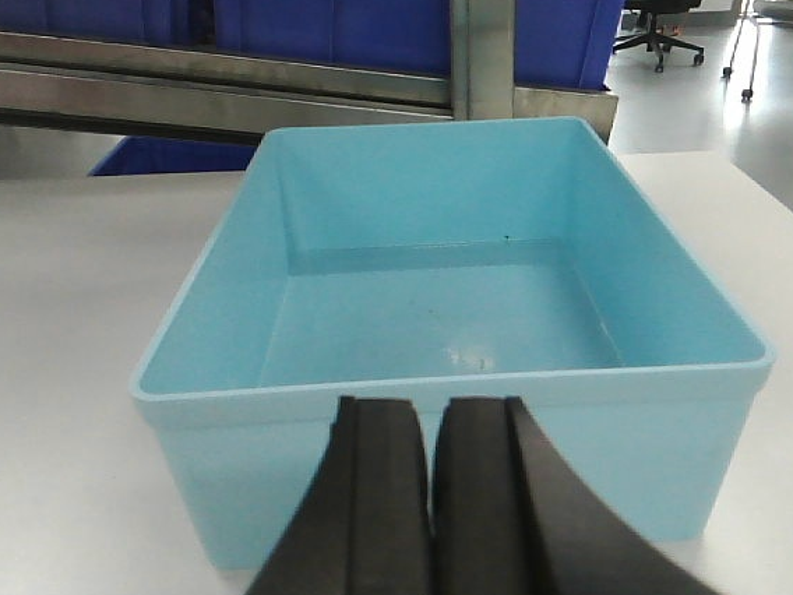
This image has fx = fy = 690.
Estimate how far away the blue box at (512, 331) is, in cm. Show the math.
Physical size ≈ 24.5 cm
Opposite edges: (144, 359), (742, 315)
Size in pixels = √((742 − 144)² + (359 − 315)²) = 600 px
Depth = focal length × physical size / size in pixels = 690 × 24.5 / 600 = 28.2 cm
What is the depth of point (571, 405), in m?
0.268
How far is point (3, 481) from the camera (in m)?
0.361
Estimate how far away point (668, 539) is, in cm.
32.1
